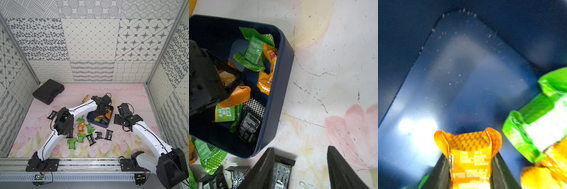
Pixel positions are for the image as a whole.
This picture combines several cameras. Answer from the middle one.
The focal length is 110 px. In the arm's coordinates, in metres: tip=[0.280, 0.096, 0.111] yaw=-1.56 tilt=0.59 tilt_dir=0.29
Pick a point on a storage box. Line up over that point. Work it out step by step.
Storage box: pixel (274, 98)
Going straight down, the gripper lands at: (310, 128)
Error right in the image: about -0.049 m
Error up in the image: about 0.049 m
Image right, in the arm's axes = (cos(yaw), sin(yaw)) = (cos(-1.56), sin(-1.56)) = (0.011, -1.000)
Image up, in the arm's axes = (-sin(yaw), cos(yaw)) = (1.000, 0.011)
Move = error right * image right + error up * image up = -0.049 * (0.011, -1.000) + 0.049 * (1.000, 0.011) = (0.048, 0.050) m
Goal = tip + move = (0.280, 0.096) + (0.048, 0.050) = (0.328, 0.146) m
Length of the move = sqrt(0.048^2 + 0.050^2) = 0.069 m
Lined up already (within 0.02 m)? 0.069 >= 0.02, so no
